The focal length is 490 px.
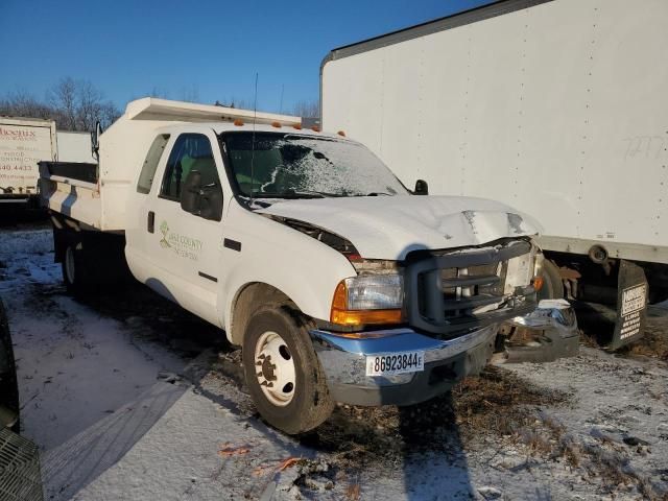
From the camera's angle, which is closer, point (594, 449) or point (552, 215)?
point (594, 449)

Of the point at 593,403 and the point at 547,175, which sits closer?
the point at 593,403

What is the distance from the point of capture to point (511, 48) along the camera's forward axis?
505 cm

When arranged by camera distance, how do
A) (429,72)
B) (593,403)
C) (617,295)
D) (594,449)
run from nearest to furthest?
(594,449)
(593,403)
(617,295)
(429,72)

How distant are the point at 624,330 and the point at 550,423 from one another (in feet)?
5.78

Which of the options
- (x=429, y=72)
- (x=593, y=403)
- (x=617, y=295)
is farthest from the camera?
(x=429, y=72)

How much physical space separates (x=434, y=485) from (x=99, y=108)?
2326 inches

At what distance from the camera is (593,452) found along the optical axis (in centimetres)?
317

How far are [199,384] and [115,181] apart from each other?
8.82 ft

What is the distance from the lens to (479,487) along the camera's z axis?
2.78 metres

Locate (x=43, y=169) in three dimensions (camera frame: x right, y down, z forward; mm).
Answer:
(-4464, -1242, 7570)

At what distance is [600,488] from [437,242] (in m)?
1.67

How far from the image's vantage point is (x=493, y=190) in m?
5.31

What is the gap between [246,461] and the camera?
291cm

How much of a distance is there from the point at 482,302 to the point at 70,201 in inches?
212

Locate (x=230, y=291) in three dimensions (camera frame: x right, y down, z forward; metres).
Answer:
(-0.76, 0.30, 3.62)

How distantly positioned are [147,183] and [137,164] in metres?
0.59

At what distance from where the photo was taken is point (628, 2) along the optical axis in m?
4.20

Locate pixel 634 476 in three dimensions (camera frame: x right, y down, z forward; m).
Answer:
(1.78, 1.34, 2.92)

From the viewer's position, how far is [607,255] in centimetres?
446

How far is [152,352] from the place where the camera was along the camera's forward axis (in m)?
4.66

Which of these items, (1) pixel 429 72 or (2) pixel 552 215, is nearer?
(2) pixel 552 215

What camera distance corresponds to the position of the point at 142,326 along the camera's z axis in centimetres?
542
